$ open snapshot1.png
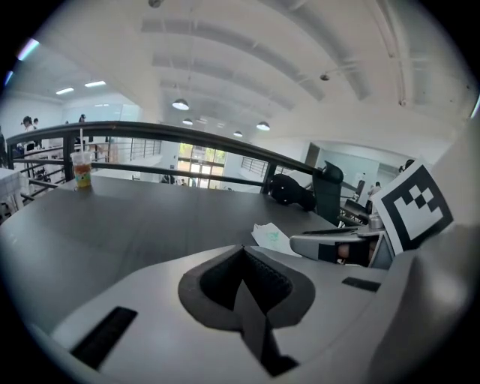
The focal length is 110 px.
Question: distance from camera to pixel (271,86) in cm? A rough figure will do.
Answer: 328 centimetres

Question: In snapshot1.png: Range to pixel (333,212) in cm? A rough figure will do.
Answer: 90 centimetres

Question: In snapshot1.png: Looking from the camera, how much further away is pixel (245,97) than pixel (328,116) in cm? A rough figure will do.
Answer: 117 centimetres

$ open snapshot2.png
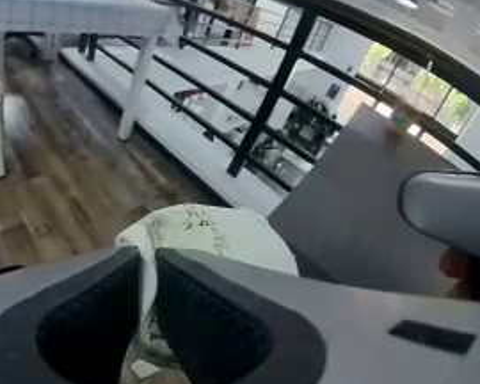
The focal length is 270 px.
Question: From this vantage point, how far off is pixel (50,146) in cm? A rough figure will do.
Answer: 109 centimetres

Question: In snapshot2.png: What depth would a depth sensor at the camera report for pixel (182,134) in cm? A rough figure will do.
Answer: 152 centimetres

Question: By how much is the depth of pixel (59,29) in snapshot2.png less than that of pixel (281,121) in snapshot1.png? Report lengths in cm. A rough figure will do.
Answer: 426 centimetres

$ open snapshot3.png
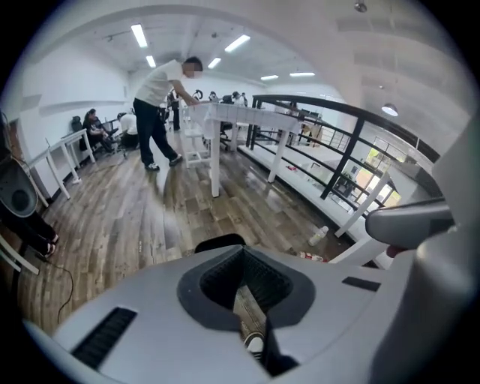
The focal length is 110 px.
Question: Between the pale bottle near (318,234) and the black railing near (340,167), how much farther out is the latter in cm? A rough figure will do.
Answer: 18 centimetres

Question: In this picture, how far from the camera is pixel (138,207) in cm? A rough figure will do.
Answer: 82 centimetres

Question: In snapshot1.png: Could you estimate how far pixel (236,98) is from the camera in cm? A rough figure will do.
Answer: 430 centimetres

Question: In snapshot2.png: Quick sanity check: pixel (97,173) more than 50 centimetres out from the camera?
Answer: Yes

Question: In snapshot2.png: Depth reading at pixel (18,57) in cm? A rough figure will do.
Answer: 141 centimetres

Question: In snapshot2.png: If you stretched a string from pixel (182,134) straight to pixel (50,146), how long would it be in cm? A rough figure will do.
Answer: 74 centimetres

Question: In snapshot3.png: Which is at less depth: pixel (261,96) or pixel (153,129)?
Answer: Pixel (153,129)

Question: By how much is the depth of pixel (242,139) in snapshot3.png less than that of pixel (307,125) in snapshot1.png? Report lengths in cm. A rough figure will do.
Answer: 92 centimetres

